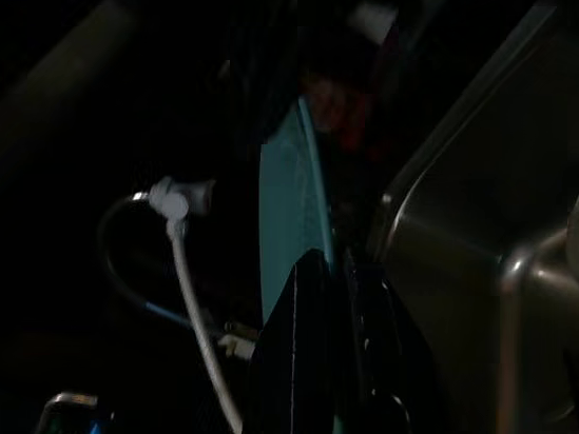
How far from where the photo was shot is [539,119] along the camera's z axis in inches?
15.41

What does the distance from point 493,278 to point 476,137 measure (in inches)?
7.89

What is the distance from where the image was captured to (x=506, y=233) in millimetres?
519

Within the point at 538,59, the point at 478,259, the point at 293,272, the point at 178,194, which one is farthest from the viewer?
the point at 478,259

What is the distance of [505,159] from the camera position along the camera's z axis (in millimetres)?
449

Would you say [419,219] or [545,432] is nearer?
[545,432]

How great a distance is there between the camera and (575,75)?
1.123 ft

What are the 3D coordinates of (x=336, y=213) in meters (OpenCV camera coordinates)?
(0.070, -0.006, 0.639)

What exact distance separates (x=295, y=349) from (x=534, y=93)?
15.36 inches

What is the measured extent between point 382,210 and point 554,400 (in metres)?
0.29

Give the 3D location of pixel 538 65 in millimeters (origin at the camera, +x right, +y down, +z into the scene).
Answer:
(206, -125, 349)

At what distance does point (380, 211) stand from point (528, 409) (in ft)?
0.95

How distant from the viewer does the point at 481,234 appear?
1.753 feet

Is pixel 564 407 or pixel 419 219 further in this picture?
pixel 419 219

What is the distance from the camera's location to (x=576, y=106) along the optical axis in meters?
0.37

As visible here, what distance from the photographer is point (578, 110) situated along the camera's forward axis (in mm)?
367

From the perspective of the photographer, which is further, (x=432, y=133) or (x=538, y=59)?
(x=432, y=133)

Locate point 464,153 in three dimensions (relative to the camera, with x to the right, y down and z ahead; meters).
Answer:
(0.193, -0.070, 0.470)

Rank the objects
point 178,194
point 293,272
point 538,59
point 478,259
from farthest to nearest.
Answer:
point 478,259
point 178,194
point 538,59
point 293,272

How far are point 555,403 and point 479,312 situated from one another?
132mm

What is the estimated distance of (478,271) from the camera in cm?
54.6

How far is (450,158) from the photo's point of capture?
0.48 m

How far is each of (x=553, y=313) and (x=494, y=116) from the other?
240 mm
